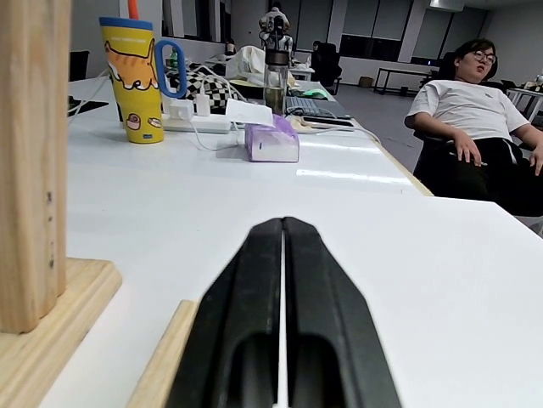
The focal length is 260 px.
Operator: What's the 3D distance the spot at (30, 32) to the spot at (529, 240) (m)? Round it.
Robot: 0.48 m.
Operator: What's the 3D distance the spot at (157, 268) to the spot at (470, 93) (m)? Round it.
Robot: 1.62 m.
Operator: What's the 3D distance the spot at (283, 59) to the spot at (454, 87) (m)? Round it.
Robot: 1.12 m.
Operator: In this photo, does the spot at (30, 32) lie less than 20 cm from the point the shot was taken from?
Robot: Yes.
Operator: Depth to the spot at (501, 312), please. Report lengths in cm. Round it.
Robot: 22 cm.
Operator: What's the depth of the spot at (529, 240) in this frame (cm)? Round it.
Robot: 32 cm.
